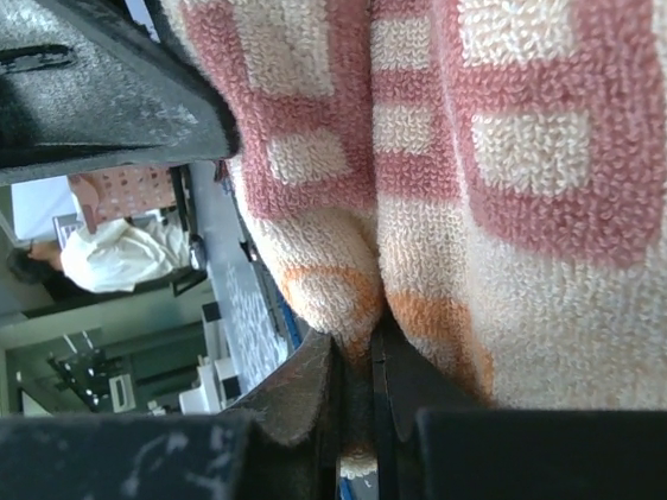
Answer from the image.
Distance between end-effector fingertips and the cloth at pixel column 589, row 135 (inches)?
3.7
